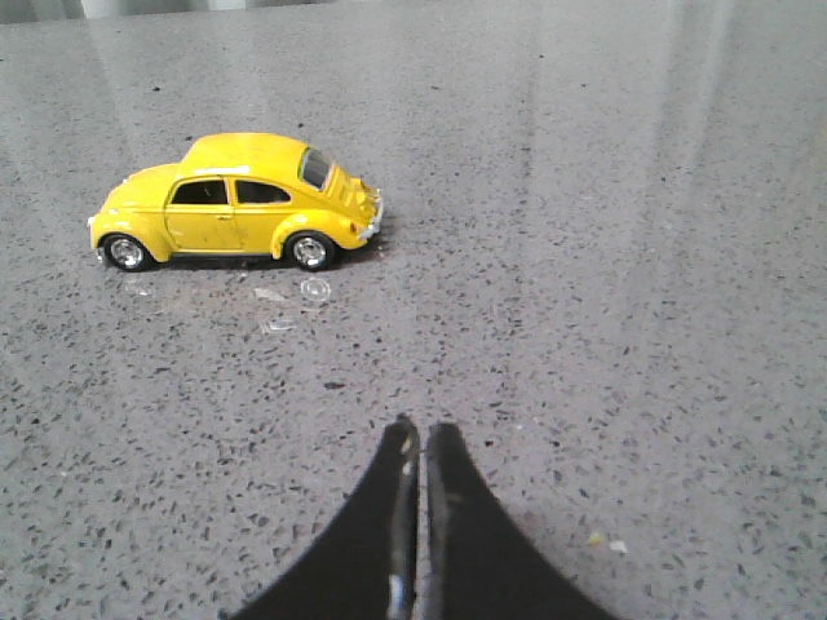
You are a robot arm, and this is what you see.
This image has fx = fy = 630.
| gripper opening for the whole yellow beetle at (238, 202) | 5 cm |
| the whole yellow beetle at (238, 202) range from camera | 23 cm |
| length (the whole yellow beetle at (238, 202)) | 11 cm |
